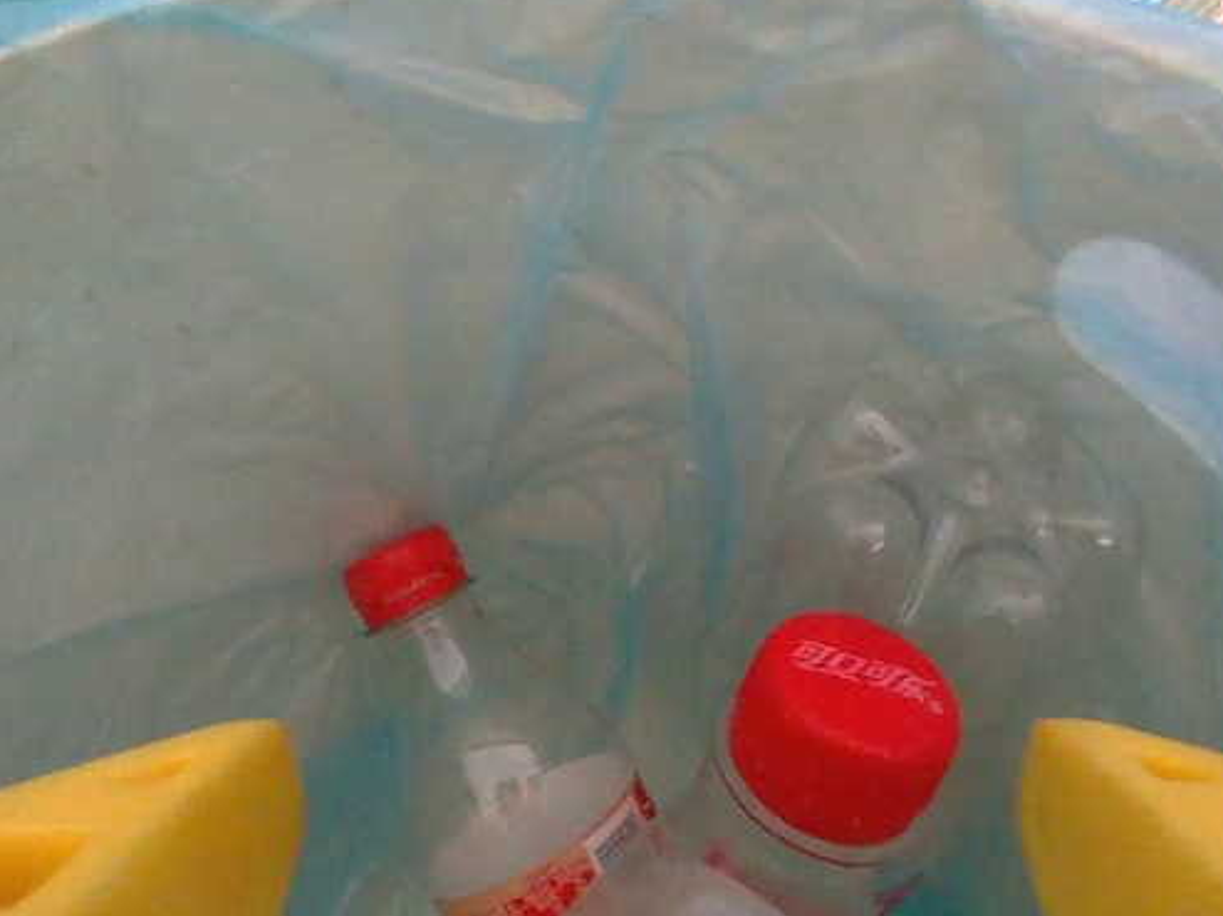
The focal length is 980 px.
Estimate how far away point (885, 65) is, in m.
0.147
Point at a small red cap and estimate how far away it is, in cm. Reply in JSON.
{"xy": [399, 580], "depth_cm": 25.1}
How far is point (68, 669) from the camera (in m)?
0.198
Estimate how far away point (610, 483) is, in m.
0.265
